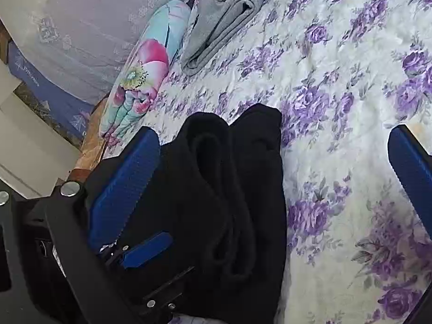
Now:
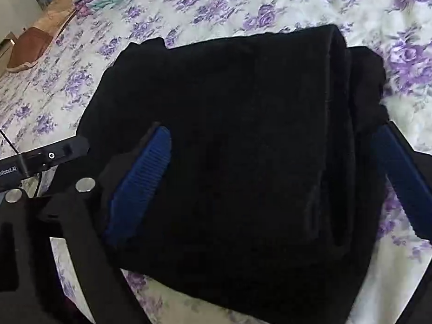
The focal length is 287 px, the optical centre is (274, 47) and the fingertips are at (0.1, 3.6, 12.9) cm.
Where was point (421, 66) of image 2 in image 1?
[314, 106]
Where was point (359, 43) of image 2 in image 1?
[276, 103]
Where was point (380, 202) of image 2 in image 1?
[285, 226]
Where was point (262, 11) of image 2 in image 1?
[220, 100]
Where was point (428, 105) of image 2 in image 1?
[318, 138]
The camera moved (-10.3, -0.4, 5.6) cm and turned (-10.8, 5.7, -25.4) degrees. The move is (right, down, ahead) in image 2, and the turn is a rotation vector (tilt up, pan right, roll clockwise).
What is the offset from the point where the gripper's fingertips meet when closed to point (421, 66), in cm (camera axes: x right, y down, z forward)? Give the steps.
Same point in image 1: (314, 106)
Lens distortion: too large to triangulate
Estimated depth ≈ 17.8 cm
Right of the camera ≈ 10.1 cm
Down from the camera ≈ 1.3 cm
Offset = (right, down, depth) - fingertips = (10.1, 1.3, 17.8) - (0.1, 3.6, 12.9) = (10.0, -2.3, 4.9) cm
If I closed now, would that point be between the fingertips? no
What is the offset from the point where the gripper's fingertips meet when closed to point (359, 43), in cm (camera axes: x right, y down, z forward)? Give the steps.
Same point in image 1: (276, 103)
Lens distortion: small
With the camera's turn undone = (276, 103) rotated by (10.8, -5.7, 25.4) degrees = (236, 39)
Shift in x = 236 - 359 = -123 px
Pixels from centre = 236 - 274 = -38 px
Depth = (focal length · move right - pixels from centre · move ahead) / shift = (287 · (-10.3) - (-38) · 5.6) / (-123) = (-2956.1 - (-212.8)) / (-123) = -2743.3 / (-123) = 22.3 cm
Right of the camera ≈ 6.9 cm
Down from the camera ≈ -0.3 cm
Offset = (right, down, depth) - fingertips = (6.9, -0.3, 22.3) - (0.1, 3.6, 12.9) = (6.8, -3.9, 9.4) cm
If I closed now, would that point be between the fingertips? no
